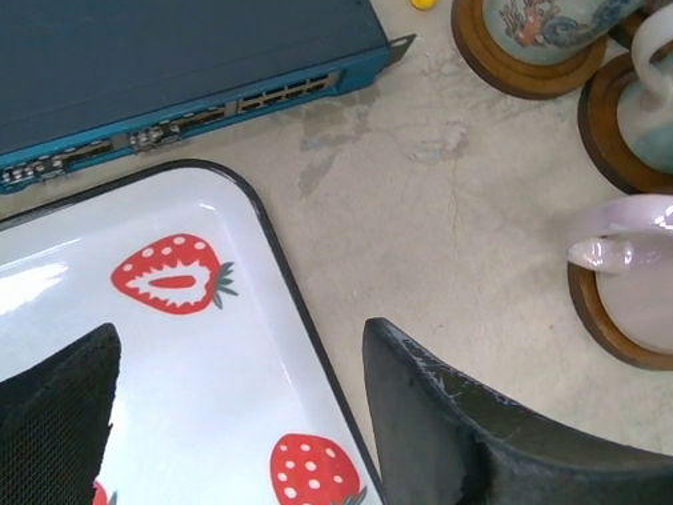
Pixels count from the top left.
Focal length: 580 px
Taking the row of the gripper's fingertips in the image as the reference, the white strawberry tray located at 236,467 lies below it.
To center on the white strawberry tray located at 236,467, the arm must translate left.
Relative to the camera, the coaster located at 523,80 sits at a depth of 38 centimetres.
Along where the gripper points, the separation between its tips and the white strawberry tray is 3 centimetres.
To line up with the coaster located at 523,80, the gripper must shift right.
